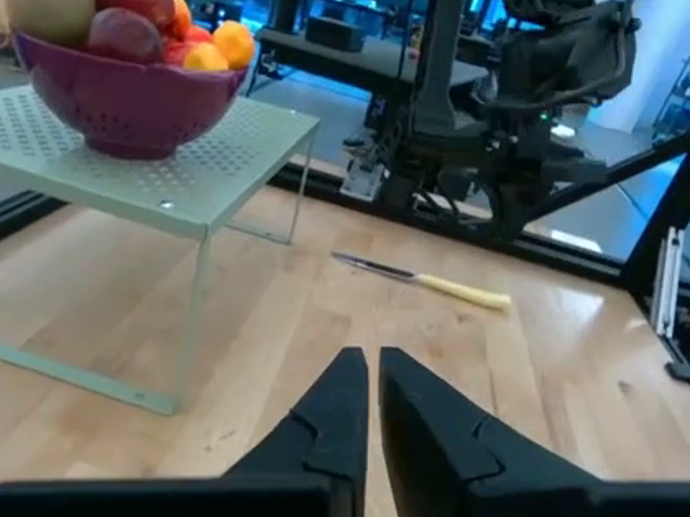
Comparing how far the spot at <235, 40> and the yellow-handled knife @ <449, 284> are from the camera, the farther is the yellow-handled knife @ <449, 284>.
The camera sees the spot at <603, 276> at a depth of 784 millimetres.
The distance from the camera to the dark red bowl @ <125, 105> is 308 millimetres.
The spot at <230, 54> lies at roughly 347 millimetres from the camera.
Depth-wise, the spot at <472, 250> exceeds the spot at <59, 429> by 434 millimetres.
In camera coordinates, the spot at <288, 463> has a depth of 60 millimetres.
The spot at <492, 194> has a depth from the camera of 577 millimetres.
Between the dark red bowl @ <125, 105> and the yellow-handled knife @ <449, 284>, the distance is 428 millimetres.
